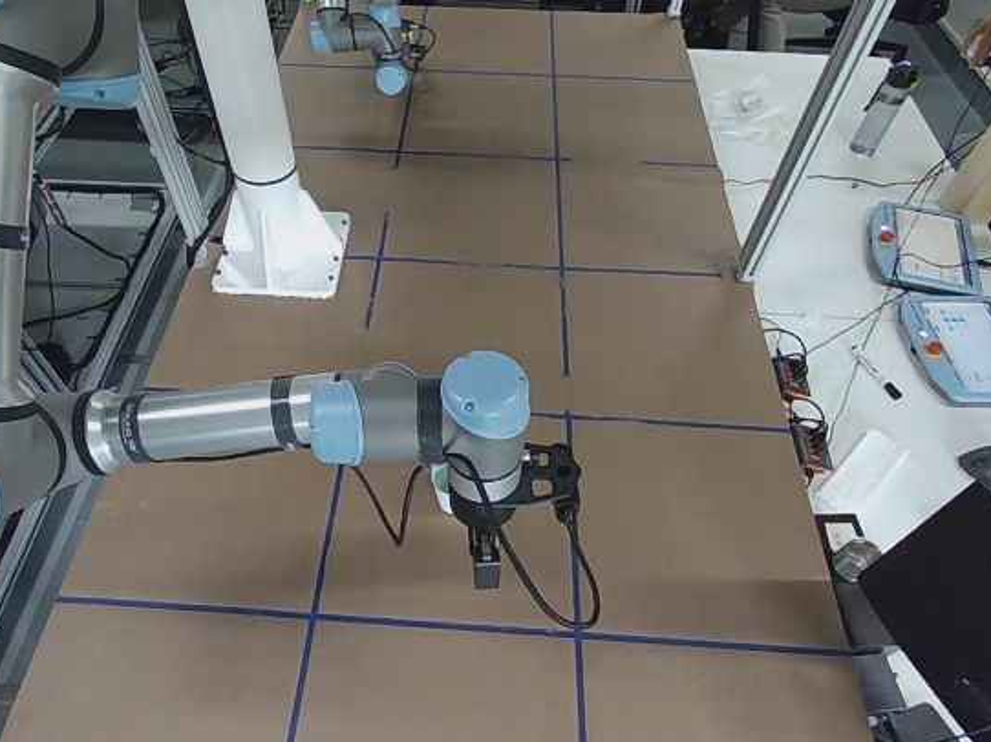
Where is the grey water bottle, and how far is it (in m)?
(876, 121), 1.802 m
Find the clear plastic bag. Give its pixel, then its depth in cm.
(748, 114), 194.8 cm
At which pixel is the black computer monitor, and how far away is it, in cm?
(959, 585), 81.5 cm
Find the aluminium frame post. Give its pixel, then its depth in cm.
(858, 33), 102.2 cm
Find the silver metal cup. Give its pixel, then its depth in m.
(851, 558), 1.084 m
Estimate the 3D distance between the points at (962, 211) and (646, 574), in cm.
140.6
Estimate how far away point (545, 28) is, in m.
2.085
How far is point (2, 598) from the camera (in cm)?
180.9
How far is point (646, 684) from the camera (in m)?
0.965
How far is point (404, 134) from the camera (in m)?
1.764
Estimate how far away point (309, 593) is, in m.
1.043
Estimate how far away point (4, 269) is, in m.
0.580
